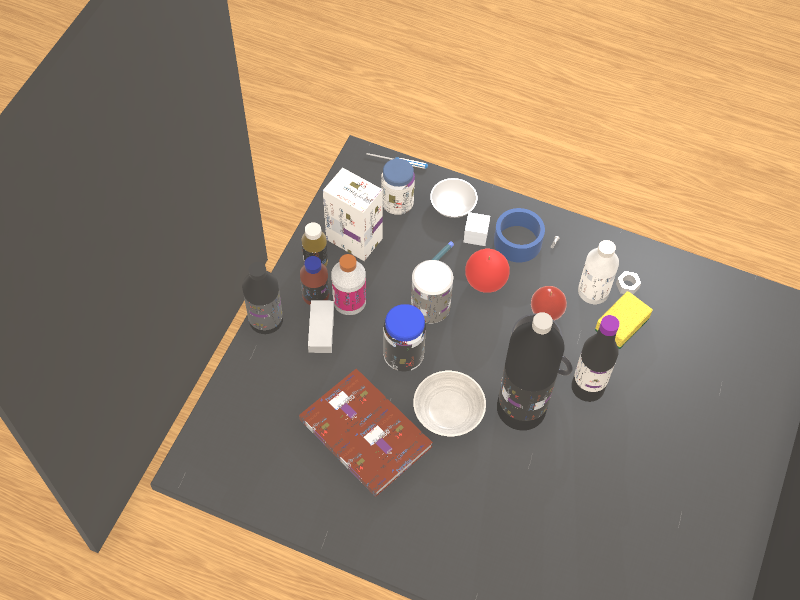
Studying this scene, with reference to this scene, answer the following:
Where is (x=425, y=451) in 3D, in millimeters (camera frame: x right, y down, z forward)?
(44, 263, 1974)

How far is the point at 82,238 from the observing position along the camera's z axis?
1.947 m

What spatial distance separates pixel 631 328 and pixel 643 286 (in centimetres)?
12.4

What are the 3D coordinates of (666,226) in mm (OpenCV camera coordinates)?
(704, -194, 3009)

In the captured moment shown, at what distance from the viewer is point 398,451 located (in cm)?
195.4

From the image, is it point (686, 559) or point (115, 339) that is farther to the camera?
point (115, 339)

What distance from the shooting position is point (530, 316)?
202.3 centimetres

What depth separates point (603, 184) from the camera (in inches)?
121.12

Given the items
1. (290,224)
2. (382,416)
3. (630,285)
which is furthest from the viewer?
(290,224)

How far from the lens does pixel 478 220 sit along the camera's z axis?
85.62 inches

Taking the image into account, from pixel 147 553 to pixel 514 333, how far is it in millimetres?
1151

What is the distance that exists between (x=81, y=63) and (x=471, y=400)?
863 millimetres

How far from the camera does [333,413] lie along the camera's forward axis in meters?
1.989

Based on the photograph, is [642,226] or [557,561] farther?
[642,226]

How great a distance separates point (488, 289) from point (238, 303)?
93.0 centimetres

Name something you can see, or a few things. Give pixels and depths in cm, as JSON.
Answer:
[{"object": "bottle", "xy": [598, 273], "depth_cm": 204.4}, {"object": "bowl", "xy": [453, 197], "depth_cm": 224.9}]

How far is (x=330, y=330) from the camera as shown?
2067mm

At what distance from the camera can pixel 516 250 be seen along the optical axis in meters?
2.144
